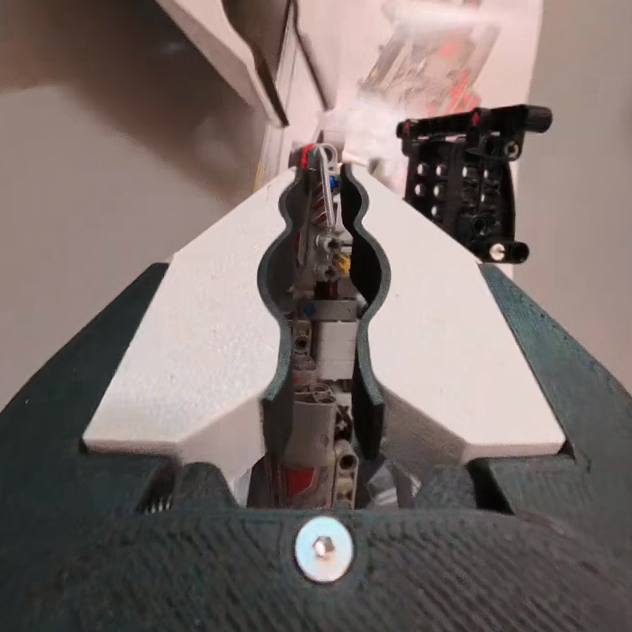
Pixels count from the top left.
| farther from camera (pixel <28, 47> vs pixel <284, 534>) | pixel <28, 47> |
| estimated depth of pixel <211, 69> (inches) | 8.5 |
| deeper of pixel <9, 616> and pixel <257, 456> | pixel <257, 456> |
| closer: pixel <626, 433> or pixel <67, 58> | pixel <626, 433> |
